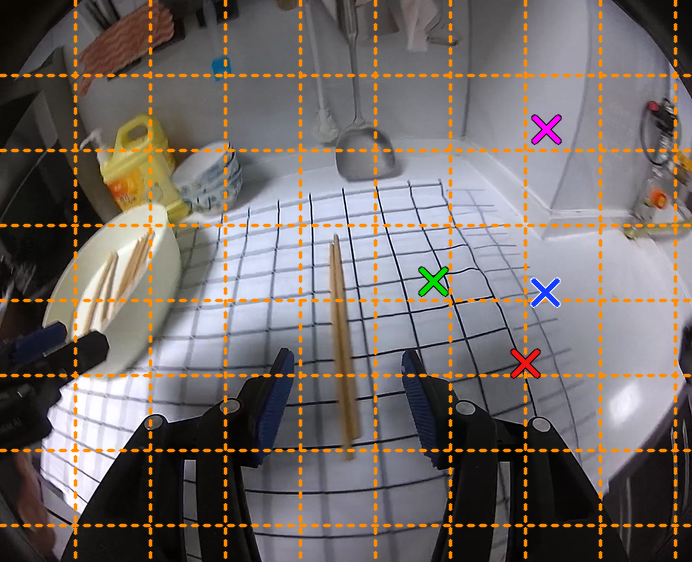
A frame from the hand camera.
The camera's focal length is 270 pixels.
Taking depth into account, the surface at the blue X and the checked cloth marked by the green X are 144mm apart.
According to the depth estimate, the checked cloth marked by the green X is 274mm from the camera.
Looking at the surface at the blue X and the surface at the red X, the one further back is the surface at the blue X.
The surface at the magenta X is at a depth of 234mm.
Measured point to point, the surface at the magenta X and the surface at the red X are 310mm apart.
